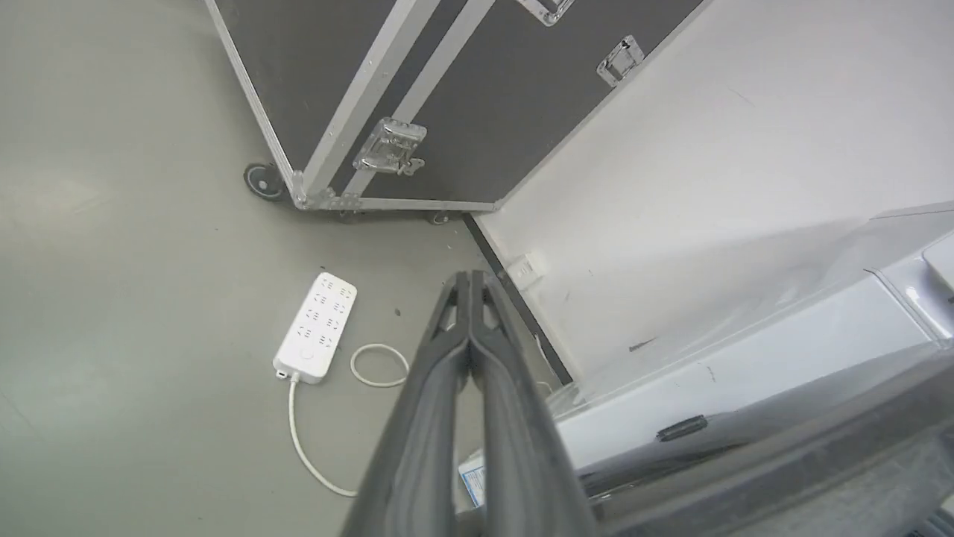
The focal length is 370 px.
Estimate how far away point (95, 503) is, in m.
0.432
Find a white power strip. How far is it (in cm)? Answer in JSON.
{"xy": [317, 329], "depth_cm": 76.3}
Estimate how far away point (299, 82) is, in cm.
82.3
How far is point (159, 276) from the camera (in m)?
0.666
